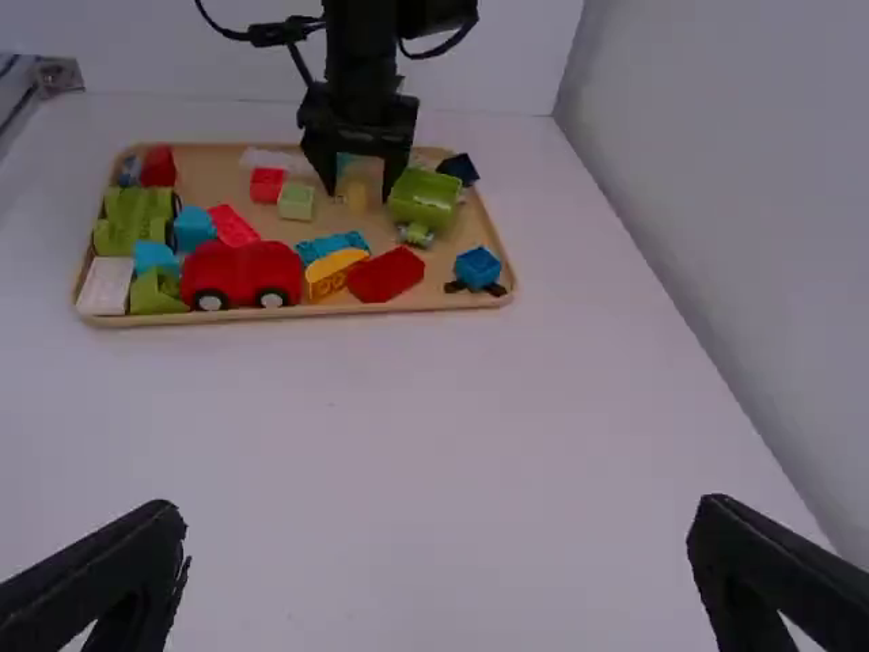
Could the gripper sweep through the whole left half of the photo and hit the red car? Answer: yes
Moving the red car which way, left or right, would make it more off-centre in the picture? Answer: left
